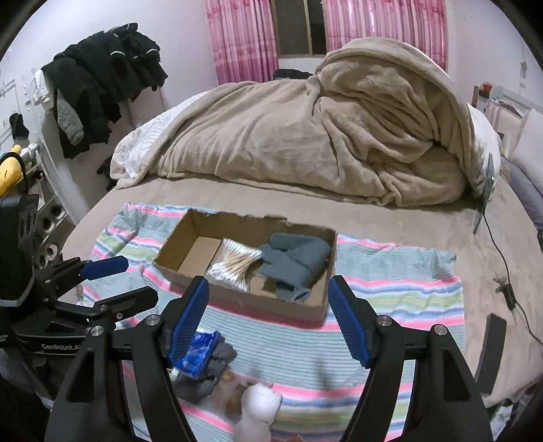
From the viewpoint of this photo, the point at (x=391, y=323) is 2.7 in away.
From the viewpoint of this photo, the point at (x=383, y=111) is 14.2 in away.
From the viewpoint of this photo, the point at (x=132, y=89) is 44.0 in away.
